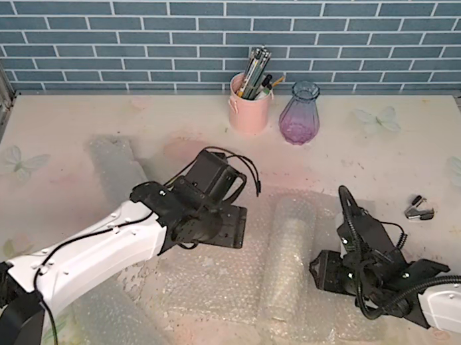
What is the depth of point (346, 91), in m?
1.272
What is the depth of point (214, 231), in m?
0.749
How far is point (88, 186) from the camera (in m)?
1.056
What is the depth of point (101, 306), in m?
0.813
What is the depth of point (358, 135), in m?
1.161
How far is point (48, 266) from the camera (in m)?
0.481
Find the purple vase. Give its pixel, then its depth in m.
(300, 117), 1.073 m
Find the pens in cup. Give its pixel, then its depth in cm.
(256, 83), 110.1 cm
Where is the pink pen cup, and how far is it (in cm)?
(248, 115), 112.3 cm
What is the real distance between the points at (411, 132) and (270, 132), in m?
0.341
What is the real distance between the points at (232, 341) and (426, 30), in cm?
80.5
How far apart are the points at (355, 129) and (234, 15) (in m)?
0.396
